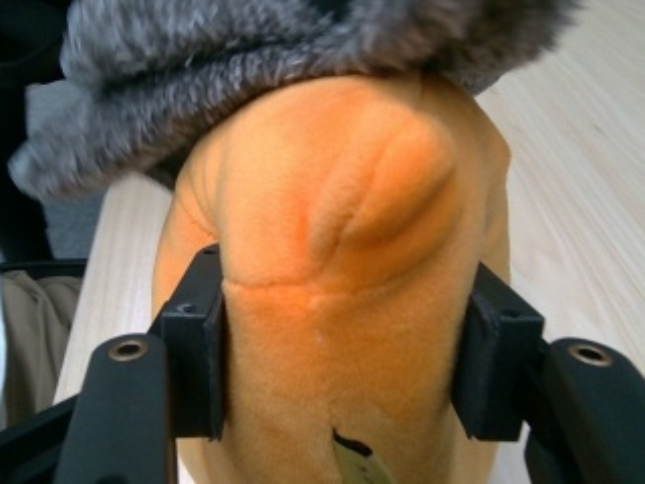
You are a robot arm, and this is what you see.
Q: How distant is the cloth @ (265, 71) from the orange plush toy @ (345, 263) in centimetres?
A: around 3.6 centimetres
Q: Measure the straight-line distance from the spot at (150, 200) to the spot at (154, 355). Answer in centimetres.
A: around 21.9 centimetres
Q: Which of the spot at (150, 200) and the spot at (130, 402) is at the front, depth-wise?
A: the spot at (130, 402)
